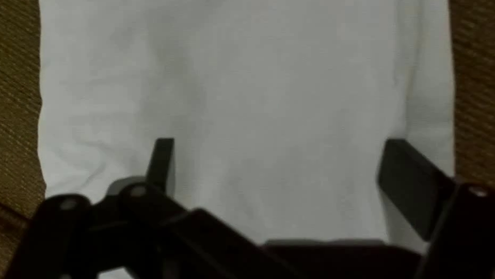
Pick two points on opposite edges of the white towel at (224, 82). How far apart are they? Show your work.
Real span ≈ 19.7 cm
Endpoints: (40, 85), (452, 79)
Span in the image = √((452 - 40)² + (85 - 79)²) = 412 px
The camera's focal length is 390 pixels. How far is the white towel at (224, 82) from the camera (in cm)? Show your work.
Distance = focal length × real span / span in the image = 390 × 19.7 / 412 = 18.6 cm
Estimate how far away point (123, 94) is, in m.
0.20
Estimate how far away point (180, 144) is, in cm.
19.4
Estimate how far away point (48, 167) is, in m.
0.21
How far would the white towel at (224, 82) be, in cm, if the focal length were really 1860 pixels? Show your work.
Distance = focal length × real span / span in the image = 1860 × 19.7 / 412 = 88.9 cm
